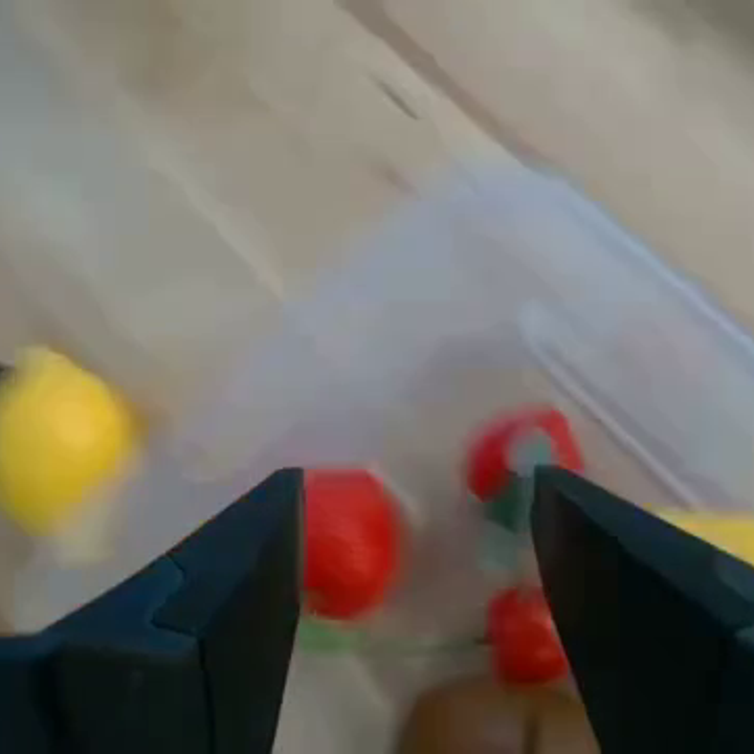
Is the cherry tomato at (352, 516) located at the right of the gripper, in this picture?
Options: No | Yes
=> No
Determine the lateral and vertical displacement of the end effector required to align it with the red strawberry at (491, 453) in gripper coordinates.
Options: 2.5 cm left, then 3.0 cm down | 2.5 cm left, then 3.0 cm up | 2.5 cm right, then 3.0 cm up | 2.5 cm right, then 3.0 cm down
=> 2.5 cm right, then 3.0 cm down
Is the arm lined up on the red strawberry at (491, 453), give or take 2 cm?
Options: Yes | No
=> No
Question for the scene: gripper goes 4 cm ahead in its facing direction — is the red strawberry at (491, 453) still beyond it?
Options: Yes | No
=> Yes
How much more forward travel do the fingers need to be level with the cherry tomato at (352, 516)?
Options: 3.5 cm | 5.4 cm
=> 5.4 cm
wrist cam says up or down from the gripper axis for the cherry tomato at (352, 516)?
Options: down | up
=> down
